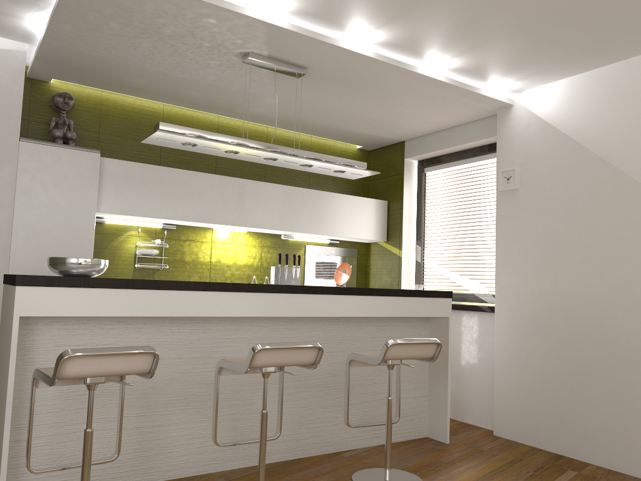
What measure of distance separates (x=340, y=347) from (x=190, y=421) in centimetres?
114

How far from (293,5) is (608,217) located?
2514 mm

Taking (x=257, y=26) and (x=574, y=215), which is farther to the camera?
(x=574, y=215)

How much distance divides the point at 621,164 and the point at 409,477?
249 centimetres

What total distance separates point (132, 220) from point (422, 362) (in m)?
2.66

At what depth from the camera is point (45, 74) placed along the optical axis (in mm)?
4250

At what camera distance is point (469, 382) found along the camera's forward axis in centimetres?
483

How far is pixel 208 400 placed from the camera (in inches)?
131

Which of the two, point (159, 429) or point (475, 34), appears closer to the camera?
point (159, 429)

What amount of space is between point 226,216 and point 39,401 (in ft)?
7.68

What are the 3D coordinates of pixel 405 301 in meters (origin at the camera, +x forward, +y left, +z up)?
(3.97, -0.61, -0.44)

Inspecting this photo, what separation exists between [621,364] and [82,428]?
3.33 meters

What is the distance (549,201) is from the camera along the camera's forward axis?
13.8 ft

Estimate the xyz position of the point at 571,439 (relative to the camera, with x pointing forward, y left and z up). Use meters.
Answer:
(3.90, -1.77, -1.40)

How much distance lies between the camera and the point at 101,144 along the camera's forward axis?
181 inches

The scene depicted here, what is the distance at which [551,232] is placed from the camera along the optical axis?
13.6ft

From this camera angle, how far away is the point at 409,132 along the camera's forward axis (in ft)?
17.8

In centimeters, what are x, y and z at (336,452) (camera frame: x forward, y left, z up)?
(382, -11, -146)

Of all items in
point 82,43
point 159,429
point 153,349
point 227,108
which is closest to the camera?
point 153,349

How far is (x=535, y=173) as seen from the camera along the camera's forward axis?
170 inches

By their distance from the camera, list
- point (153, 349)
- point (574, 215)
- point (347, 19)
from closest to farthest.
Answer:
1. point (153, 349)
2. point (347, 19)
3. point (574, 215)

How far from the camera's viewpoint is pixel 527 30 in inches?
135

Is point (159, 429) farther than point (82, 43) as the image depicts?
No
